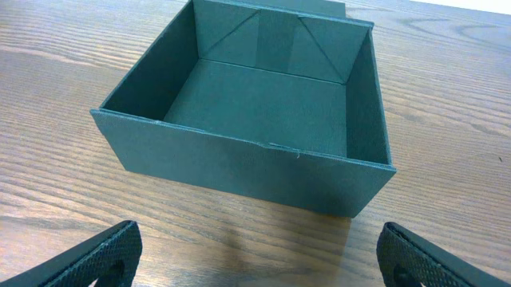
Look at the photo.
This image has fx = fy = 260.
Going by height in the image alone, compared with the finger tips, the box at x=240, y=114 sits higher.
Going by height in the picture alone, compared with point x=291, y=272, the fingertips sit higher.
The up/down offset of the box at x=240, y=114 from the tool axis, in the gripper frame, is 1.0 inches down.
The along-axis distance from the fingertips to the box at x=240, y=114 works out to 7.8 inches.
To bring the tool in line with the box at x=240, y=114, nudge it left.
